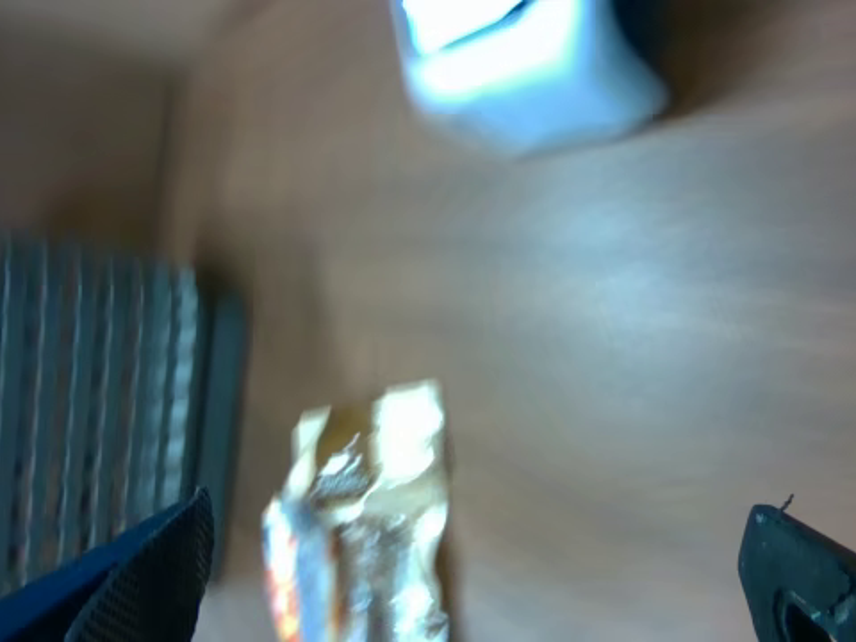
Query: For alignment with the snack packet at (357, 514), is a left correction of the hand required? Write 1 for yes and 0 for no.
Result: 1
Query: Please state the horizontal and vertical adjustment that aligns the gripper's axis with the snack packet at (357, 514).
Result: 6.9 cm left, 16.9 cm down
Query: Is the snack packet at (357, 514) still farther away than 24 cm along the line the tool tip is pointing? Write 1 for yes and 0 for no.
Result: 0
